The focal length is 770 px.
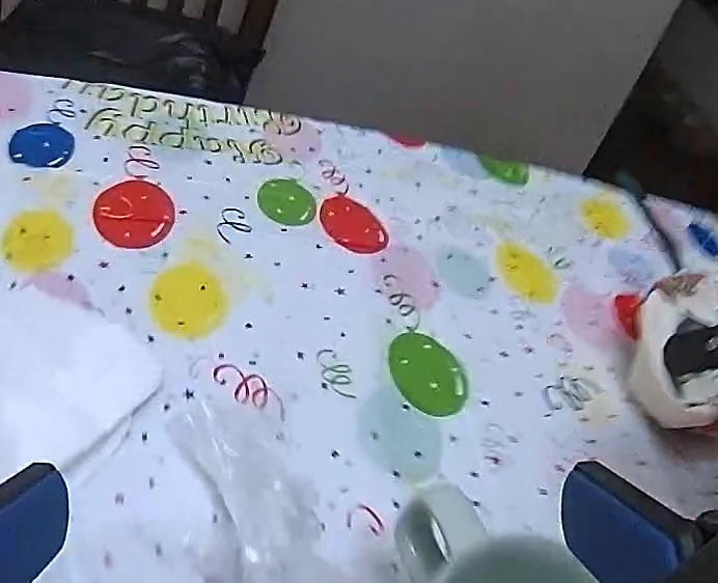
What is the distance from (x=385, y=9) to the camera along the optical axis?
1168 mm

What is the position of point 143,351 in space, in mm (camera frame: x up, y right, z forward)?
(-26, -95, 334)

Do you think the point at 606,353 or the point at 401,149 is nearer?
the point at 606,353

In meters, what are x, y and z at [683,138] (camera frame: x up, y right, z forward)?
(0.531, 1.138, 2.526)

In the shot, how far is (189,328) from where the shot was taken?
36.2 centimetres

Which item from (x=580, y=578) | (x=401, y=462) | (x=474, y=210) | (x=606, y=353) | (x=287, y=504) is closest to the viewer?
(x=580, y=578)

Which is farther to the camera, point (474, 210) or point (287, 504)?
point (474, 210)

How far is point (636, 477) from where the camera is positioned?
0.39 m

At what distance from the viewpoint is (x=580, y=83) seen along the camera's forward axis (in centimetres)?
134.9

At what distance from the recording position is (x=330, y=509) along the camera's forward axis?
319 mm

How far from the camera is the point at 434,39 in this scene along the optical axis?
1.23 metres

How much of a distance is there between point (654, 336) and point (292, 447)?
21.6 cm

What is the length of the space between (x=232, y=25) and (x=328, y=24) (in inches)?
7.19

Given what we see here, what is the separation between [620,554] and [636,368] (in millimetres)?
328

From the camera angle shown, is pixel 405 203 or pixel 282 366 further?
pixel 405 203

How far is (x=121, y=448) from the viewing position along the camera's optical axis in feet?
1.00

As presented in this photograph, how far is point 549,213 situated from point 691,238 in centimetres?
14.5

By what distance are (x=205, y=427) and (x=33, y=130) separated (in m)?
0.21

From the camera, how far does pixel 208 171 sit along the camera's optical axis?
0.44m

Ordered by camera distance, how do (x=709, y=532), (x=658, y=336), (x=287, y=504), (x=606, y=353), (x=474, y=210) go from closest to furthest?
(x=709, y=532) < (x=287, y=504) < (x=658, y=336) < (x=606, y=353) < (x=474, y=210)

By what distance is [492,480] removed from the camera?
357 mm

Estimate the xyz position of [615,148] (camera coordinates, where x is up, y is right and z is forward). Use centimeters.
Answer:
(45.6, 83.0, 238.9)

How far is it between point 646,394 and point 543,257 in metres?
0.12
